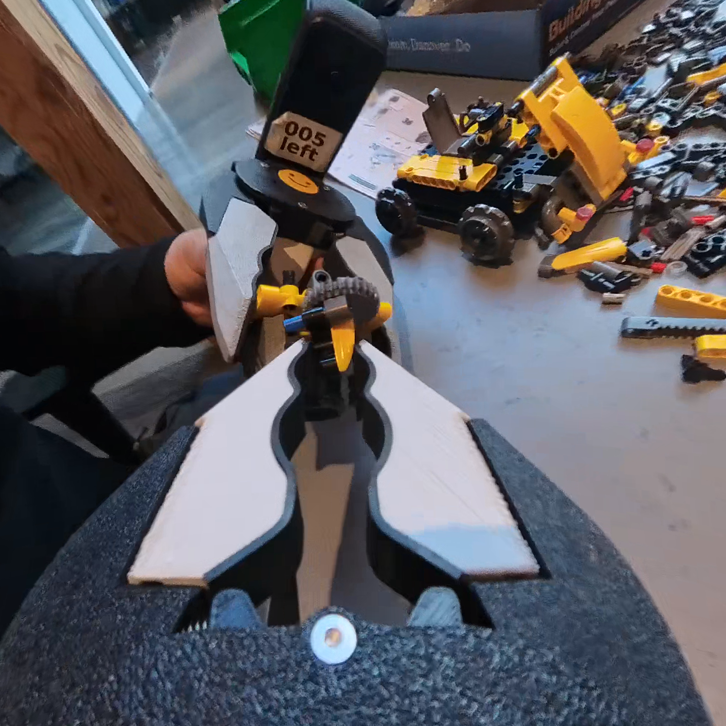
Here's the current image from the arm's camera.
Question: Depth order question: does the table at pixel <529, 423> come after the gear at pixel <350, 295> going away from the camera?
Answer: yes

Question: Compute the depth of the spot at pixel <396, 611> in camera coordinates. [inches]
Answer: 7 in

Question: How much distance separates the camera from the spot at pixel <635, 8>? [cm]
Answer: 42 cm

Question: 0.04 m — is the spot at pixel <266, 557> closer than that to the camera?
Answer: no

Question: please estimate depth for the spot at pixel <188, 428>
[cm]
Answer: 9 cm

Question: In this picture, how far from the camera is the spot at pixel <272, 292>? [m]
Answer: 0.15 m

